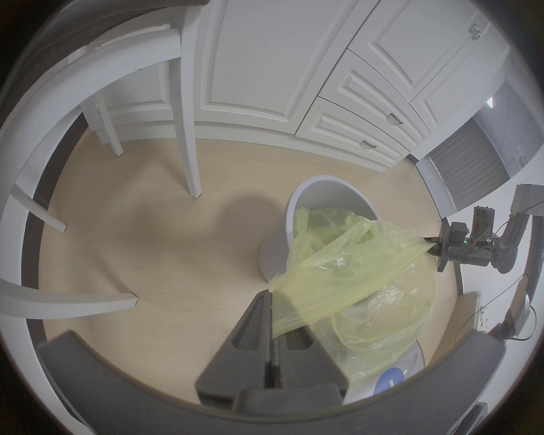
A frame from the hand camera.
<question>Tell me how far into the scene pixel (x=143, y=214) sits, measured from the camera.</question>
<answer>~32.6 cm</answer>
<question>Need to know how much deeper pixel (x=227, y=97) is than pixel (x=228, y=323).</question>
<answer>~5.6 cm</answer>
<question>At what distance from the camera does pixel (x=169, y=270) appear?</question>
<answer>~30.3 cm</answer>
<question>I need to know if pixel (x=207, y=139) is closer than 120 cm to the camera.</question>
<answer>yes</answer>
